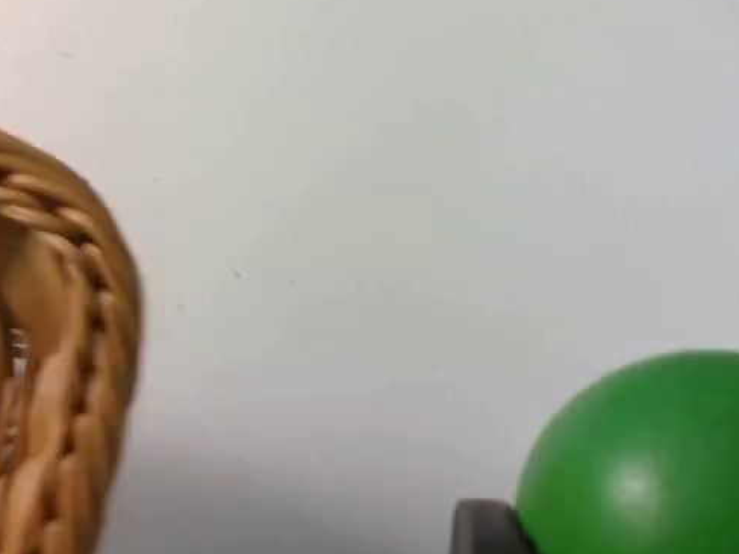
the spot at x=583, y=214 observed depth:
323 mm
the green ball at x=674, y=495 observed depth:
96 mm
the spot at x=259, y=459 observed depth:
295 mm
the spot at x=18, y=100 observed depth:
325 mm
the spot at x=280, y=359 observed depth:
304 mm
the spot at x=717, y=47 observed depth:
342 mm
